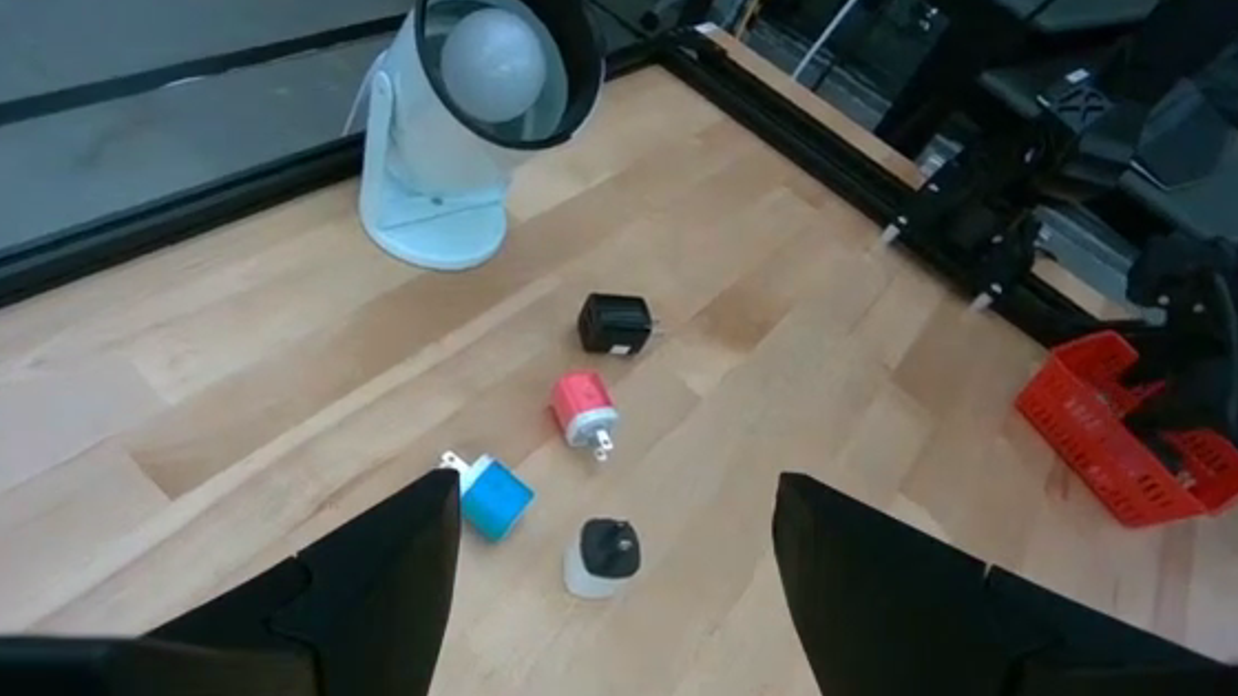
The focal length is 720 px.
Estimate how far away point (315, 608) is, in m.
0.063
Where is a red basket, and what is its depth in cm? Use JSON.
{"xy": [1075, 403], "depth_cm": 57.3}
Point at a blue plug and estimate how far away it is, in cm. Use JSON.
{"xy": [494, 500], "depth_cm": 36.1}
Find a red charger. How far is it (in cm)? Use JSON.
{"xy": [582, 405], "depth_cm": 42.0}
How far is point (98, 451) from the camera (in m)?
0.341
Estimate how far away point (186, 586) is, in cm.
31.8
